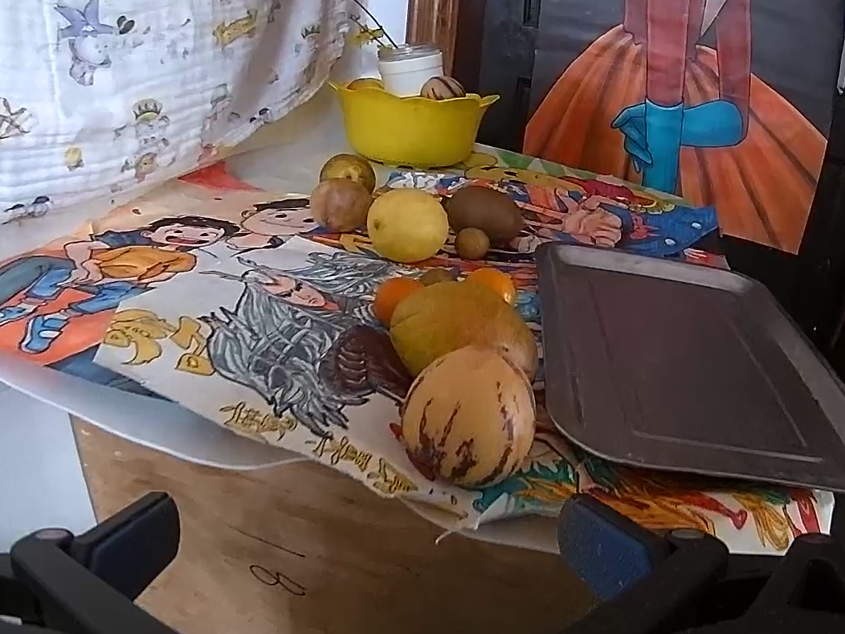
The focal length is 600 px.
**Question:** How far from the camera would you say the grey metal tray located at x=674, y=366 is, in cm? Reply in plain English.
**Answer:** The grey metal tray located at x=674, y=366 is at a depth of 32.2 centimetres.

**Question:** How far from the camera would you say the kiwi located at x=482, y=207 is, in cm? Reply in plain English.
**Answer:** The kiwi located at x=482, y=207 is at a depth of 46.6 centimetres.

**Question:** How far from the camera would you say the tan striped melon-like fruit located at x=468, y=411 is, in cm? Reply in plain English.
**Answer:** The tan striped melon-like fruit located at x=468, y=411 is at a depth of 20.7 centimetres.

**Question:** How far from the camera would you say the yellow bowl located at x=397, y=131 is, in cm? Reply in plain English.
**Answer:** The yellow bowl located at x=397, y=131 is at a depth of 67.6 centimetres.

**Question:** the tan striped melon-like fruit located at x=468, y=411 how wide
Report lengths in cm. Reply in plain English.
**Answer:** The width of the tan striped melon-like fruit located at x=468, y=411 is 5.0 centimetres.

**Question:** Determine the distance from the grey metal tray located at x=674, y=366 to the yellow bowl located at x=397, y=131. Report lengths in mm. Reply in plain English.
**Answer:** From the grey metal tray located at x=674, y=366 to the yellow bowl located at x=397, y=131 it is 471 millimetres.

